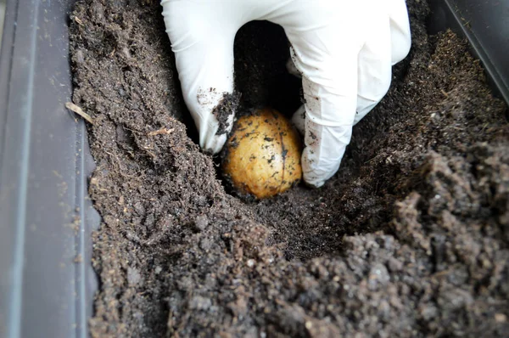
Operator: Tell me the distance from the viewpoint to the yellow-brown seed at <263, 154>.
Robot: 17.0 cm.
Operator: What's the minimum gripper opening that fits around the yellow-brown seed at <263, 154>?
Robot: 3.1 cm.
